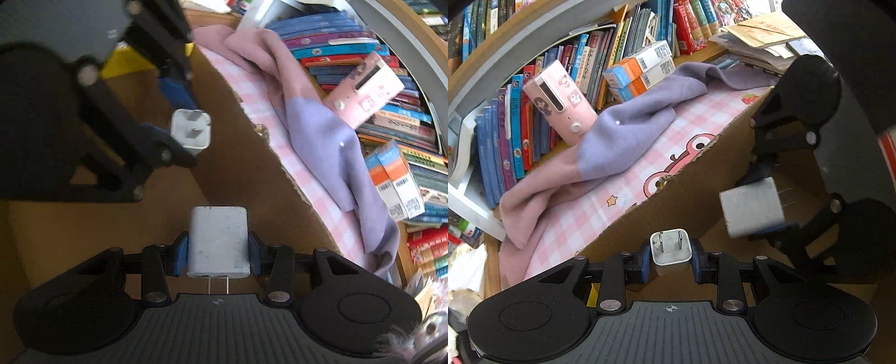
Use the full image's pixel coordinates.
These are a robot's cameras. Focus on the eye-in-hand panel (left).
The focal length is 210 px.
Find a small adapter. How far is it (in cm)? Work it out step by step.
Location: (191, 131)
Endpoints: (190, 152), (191, 109)
Size in the image = sqrt((191 - 190)^2 + (152 - 109)^2) = 43 px
Actual size: about 2.9 cm
Depth = focal length * actual size / size in the image = 210 * 2.9 / 43 = 14.2 cm
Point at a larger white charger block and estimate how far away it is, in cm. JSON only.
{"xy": [218, 240], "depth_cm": 12.9}
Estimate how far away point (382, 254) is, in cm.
26.3
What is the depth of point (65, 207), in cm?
16.4
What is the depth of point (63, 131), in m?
0.051
